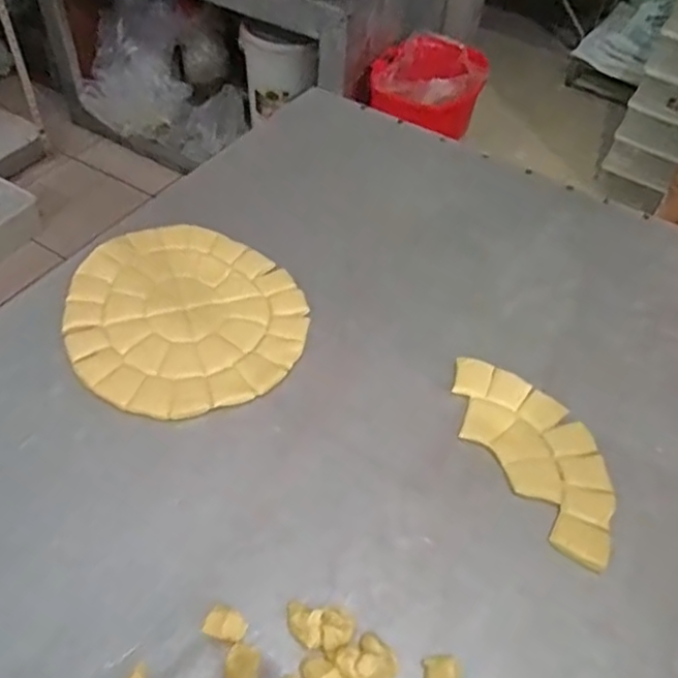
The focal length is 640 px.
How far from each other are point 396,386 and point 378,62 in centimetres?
144.7

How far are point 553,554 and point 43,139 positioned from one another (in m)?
2.571

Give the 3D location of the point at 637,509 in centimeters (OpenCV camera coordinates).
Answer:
(30.8, 17.6, 66.2)

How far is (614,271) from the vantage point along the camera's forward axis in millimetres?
882

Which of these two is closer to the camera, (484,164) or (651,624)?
(651,624)

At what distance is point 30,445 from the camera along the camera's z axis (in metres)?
0.658

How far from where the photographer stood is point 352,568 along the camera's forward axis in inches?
23.37

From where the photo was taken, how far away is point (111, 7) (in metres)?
2.439

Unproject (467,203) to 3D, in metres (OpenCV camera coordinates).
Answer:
(0.192, -0.203, 0.957)

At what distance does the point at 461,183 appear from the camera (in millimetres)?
996

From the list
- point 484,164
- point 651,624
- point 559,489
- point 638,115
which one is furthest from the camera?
point 638,115

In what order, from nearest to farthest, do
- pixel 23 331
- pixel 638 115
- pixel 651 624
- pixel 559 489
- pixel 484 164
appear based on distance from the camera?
pixel 651 624 → pixel 559 489 → pixel 23 331 → pixel 484 164 → pixel 638 115

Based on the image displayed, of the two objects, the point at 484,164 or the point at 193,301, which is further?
the point at 484,164

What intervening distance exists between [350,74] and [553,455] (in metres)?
1.541

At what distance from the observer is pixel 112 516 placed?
0.619 m

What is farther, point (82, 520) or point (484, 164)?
point (484, 164)

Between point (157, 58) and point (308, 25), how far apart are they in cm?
103.6

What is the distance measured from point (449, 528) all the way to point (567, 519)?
120 mm

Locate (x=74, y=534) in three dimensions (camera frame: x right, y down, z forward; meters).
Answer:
(-0.249, 0.184, 0.603)

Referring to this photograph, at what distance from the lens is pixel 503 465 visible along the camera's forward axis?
0.671m

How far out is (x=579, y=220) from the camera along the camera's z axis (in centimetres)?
97.3

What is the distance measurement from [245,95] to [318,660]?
7.484 ft

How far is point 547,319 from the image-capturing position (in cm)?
82.5
